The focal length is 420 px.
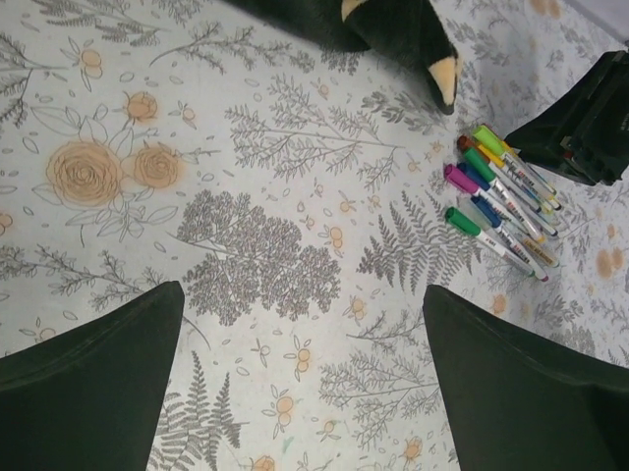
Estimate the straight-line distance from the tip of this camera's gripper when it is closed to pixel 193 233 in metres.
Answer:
0.148

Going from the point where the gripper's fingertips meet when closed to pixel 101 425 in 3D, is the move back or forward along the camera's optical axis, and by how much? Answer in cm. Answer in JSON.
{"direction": "back", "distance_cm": 5.9}

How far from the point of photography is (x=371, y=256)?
0.349 meters

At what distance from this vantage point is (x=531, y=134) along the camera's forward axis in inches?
16.67

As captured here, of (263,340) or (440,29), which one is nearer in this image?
(263,340)

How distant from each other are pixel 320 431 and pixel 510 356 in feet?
0.829

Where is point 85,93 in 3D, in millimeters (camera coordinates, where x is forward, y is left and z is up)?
(249, 136, 84)

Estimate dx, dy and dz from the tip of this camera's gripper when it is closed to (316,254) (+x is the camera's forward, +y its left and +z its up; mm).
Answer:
(173, -5, 6)

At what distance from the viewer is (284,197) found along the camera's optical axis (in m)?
0.313

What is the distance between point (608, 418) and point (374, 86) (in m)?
0.352

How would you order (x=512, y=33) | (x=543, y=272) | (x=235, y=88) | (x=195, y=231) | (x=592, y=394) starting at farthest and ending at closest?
1. (x=512, y=33)
2. (x=543, y=272)
3. (x=235, y=88)
4. (x=195, y=231)
5. (x=592, y=394)

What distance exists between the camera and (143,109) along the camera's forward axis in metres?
0.266

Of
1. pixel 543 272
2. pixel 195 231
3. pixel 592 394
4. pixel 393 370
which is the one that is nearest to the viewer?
pixel 592 394

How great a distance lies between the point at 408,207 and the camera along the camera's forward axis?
37.8 cm

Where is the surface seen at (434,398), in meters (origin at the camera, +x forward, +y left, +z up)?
(0.370, -0.106, -0.144)

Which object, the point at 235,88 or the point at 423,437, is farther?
the point at 423,437

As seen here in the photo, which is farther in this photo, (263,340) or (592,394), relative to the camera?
(263,340)

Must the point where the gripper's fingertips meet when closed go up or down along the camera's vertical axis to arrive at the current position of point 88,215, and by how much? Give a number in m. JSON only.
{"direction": "up", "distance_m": 0.032}

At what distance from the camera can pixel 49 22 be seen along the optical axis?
243mm

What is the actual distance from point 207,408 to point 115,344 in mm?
190

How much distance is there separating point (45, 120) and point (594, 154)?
43.1cm

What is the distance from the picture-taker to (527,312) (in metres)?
0.456

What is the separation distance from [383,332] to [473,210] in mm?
165

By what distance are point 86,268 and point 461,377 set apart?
0.212m

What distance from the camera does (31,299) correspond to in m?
0.223

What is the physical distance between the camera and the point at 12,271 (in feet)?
0.723

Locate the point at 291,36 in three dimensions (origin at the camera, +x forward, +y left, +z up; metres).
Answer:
(0.332, 0.018, 0.156)
